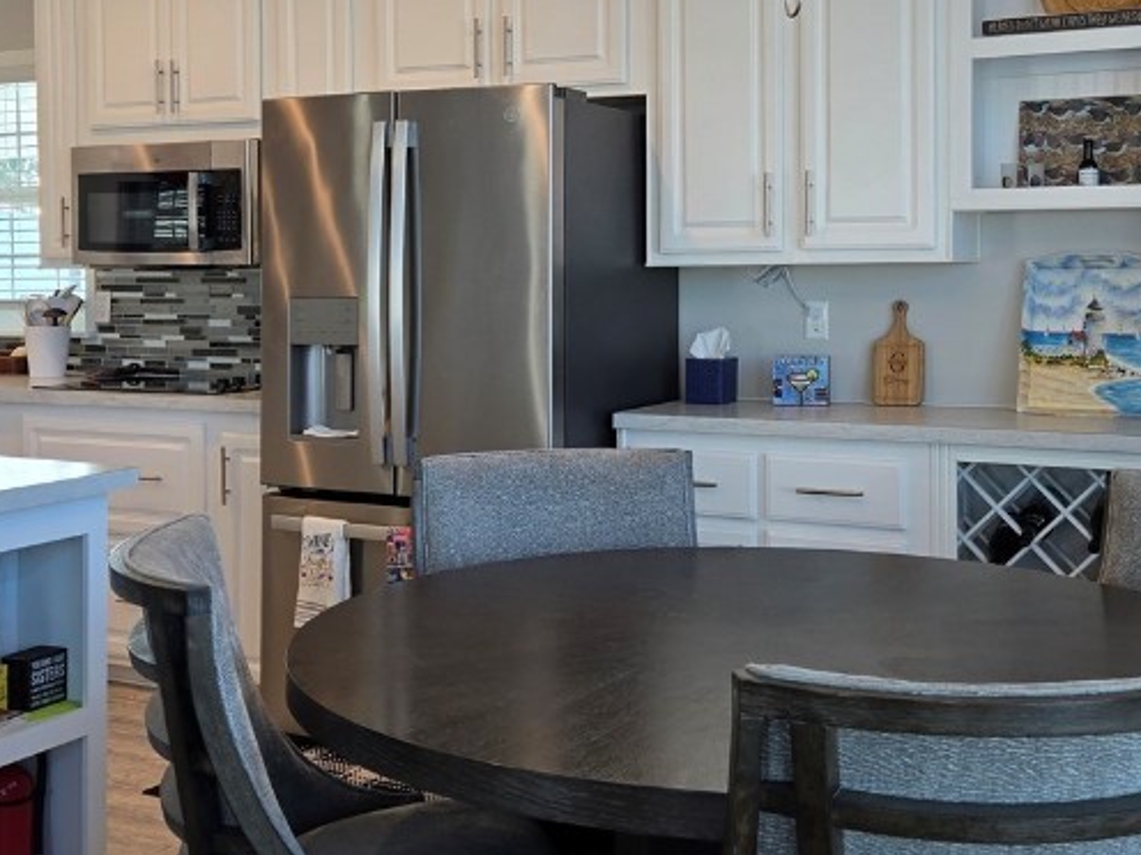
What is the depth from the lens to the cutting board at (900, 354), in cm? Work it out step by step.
Opposite edges: (902, 299), (898, 408)
Actual size across the view ≈ 30.1 cm
Apparent size = sqrt((902 - 898)^2 + (408 - 299)^2) = 109 px
Focal length ≈ 1560 px
Depth = focal length * actual size / apparent size = 1560 * 30.1 / 109 = 430.8 cm
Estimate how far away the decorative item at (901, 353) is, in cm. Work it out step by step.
Opposite edges: (898, 299), (898, 408)
Actual size across the view ≈ 29.8 cm
Apparent size = 408 - 299 = 109 px
Depth = focal length * actual size / apparent size = 1560 * 29.8 / 109 = 426.5 cm
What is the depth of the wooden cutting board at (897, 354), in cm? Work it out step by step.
Opposite edges: (897, 300), (897, 408)
Actual size across the view ≈ 29.7 cm
Apparent size = 408 - 300 = 108 px
Depth = focal length * actual size / apparent size = 1560 * 29.7 / 108 = 429.0 cm
